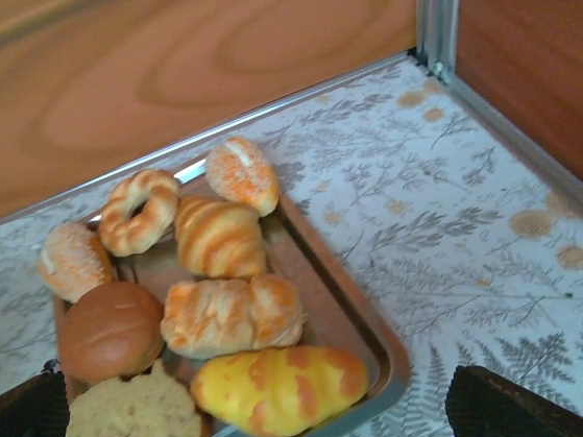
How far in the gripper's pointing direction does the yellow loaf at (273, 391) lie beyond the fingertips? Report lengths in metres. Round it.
0.12 metres

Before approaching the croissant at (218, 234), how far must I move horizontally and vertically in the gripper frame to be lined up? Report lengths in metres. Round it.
left 0.03 metres / down 0.07 metres

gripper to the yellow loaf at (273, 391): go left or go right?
right

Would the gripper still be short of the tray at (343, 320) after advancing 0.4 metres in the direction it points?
no

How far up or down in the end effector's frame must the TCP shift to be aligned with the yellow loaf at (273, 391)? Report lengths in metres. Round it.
down 0.12 metres

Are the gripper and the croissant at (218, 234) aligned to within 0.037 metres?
no

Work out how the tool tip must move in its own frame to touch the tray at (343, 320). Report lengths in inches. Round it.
right 3 inches / down 5 inches / forward 7 inches

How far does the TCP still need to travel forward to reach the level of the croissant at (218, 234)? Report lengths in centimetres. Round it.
25 centimetres

